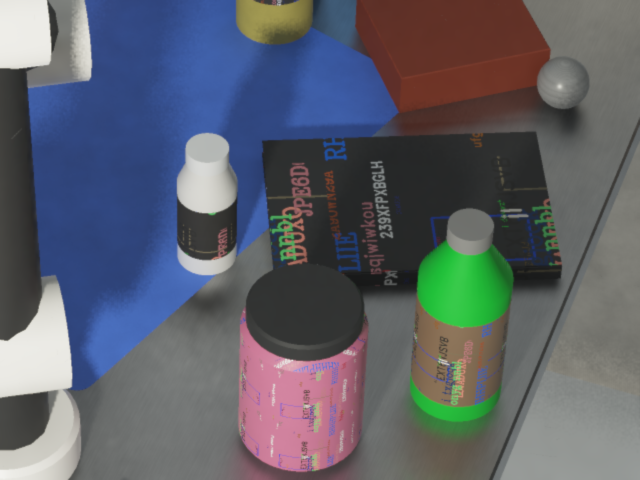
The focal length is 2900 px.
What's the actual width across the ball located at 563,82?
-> 0.04 m
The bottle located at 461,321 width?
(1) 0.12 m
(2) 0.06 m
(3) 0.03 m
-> 2
